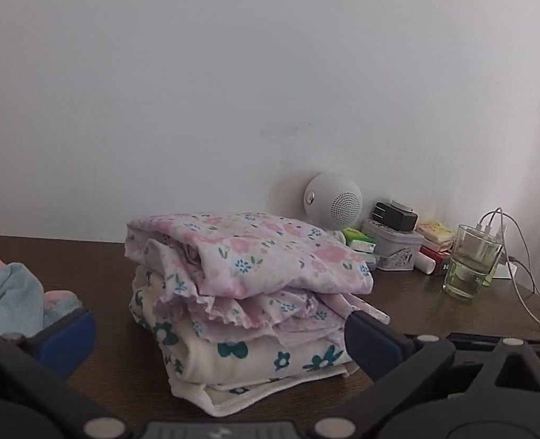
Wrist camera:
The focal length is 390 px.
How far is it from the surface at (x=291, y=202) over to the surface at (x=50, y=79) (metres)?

0.370 m

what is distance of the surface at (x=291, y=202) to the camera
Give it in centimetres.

57.9 cm

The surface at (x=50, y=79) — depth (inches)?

14.1 in

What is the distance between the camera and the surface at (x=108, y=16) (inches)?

14.4 in

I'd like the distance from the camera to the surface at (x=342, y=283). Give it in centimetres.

30.0 cm

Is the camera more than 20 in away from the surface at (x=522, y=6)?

yep

